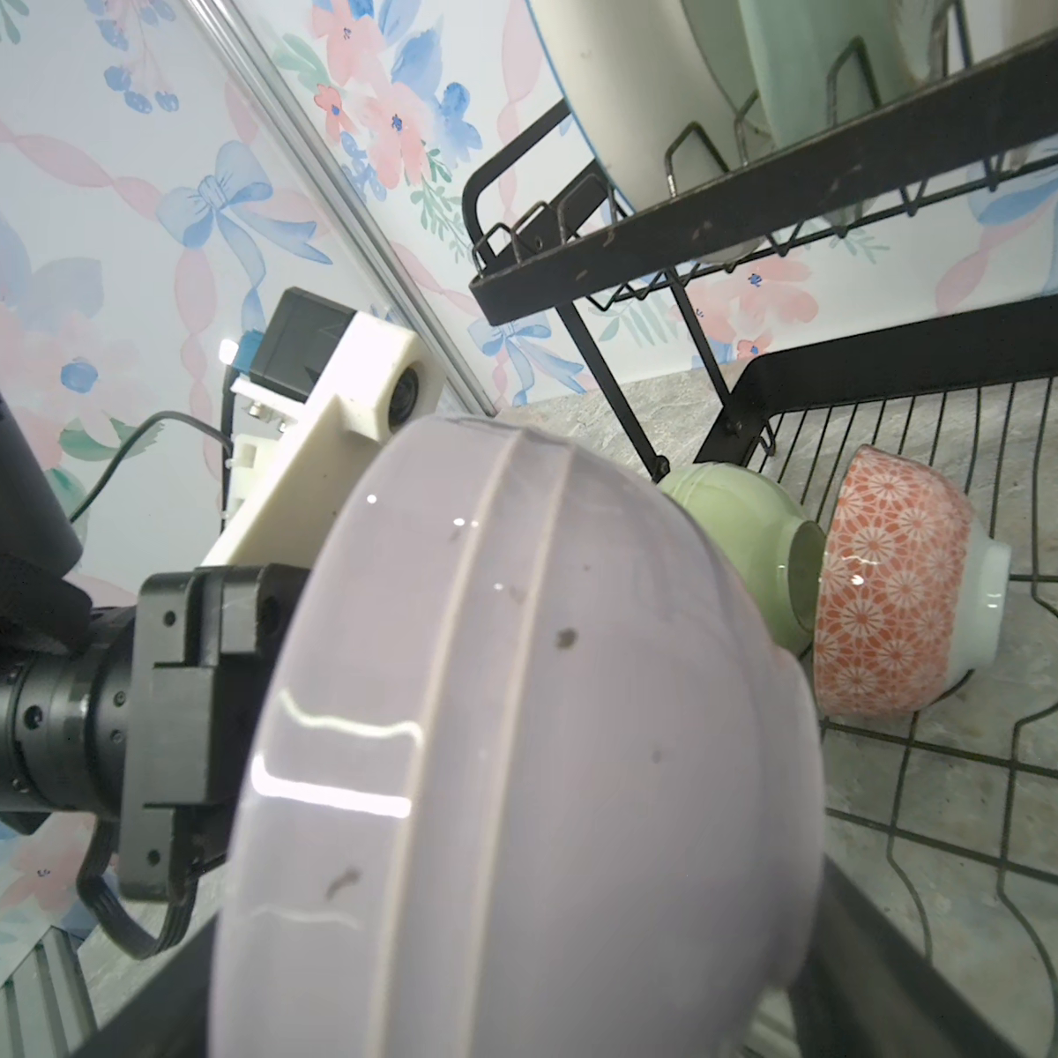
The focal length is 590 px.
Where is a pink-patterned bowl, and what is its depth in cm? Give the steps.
Location: (912, 570)
Edges: (894, 713), (930, 468)
Span in pixels = sqrt((930 - 894)**2 + (713 - 468)**2) = 248 px
True span ~ 9.2 cm
Depth = focal length * true span / span in pixels = 590 * 9.2 / 248 = 21.9 cm
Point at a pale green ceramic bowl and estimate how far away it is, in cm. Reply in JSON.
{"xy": [753, 519], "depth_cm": 27.3}
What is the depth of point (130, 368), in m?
0.592
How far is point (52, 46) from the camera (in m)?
0.552
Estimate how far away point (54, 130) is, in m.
0.550
